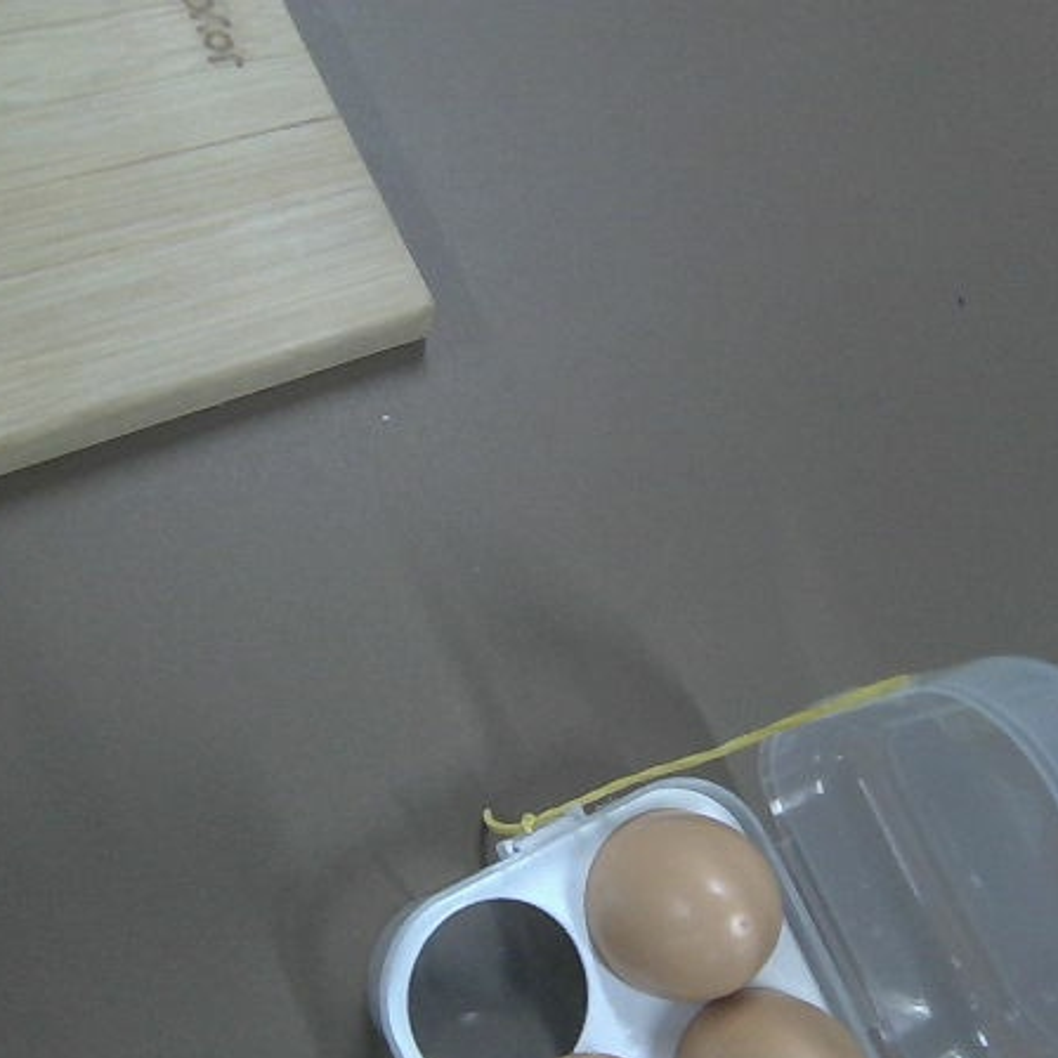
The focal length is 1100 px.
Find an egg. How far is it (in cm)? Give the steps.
Pixel: (681, 896)
Edges: (588, 875), (777, 938)
Span in pixels = √((777 − 588)² + (938 − 875)²) = 199 px
Actual span ≈ 4.4 cm
Distance from the camera = focal length × actual span ÷ span in pixels = 1100 × 4.4 ÷ 199 = 24.3 cm
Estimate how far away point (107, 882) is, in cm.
25.6
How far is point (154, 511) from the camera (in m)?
0.282
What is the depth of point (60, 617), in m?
0.269
